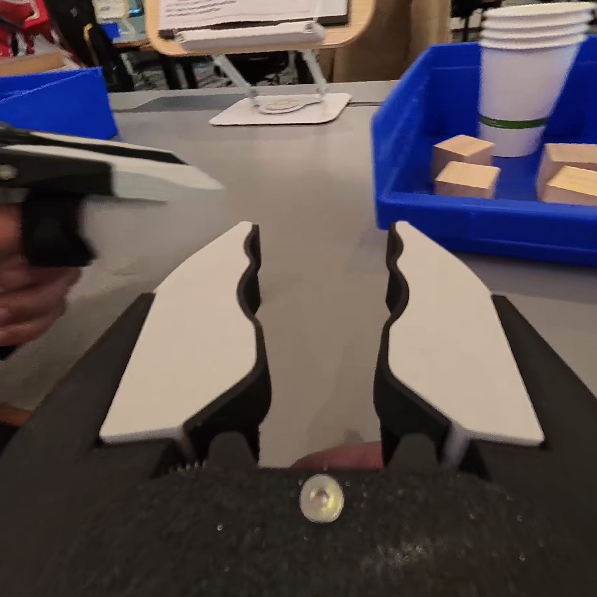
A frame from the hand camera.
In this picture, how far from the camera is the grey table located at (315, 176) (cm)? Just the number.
39.4
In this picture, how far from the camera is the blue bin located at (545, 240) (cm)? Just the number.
21.2
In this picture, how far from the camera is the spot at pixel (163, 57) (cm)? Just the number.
268.0
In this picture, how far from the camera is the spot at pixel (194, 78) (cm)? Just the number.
282.1
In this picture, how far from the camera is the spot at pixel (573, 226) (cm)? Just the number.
19.8
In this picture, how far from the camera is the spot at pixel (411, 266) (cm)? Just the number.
9.8
